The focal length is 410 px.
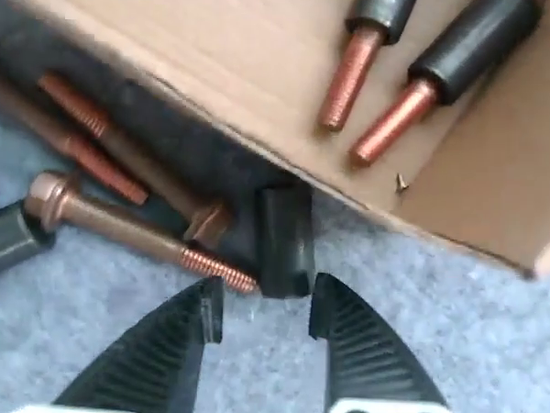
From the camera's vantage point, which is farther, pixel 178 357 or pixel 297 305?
pixel 297 305

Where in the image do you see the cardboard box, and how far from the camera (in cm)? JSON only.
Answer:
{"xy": [180, 53], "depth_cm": 13.4}

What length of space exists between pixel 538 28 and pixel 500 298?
0.284 feet

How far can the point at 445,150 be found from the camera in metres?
0.128

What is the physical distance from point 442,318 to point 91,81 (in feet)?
0.467

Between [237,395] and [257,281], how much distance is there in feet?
0.142

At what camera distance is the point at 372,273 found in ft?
0.465

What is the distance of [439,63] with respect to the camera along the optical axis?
0.121 meters

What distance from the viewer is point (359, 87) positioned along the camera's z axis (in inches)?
5.07

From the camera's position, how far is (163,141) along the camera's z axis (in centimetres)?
13.8

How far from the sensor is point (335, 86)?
128mm

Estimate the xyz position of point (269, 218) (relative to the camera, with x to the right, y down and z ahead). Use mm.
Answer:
(-2, 4, 126)

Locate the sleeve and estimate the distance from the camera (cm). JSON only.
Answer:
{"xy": [285, 242], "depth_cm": 12.6}

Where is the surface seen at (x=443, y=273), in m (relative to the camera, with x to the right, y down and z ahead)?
(0.058, 0.023, 0.142)

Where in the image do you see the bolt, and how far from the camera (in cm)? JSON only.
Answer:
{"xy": [124, 224], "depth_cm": 13.0}

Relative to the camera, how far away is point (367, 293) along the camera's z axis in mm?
142

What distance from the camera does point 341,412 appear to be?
0.075 m

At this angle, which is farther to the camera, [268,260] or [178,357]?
[268,260]

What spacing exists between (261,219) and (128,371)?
0.190 feet
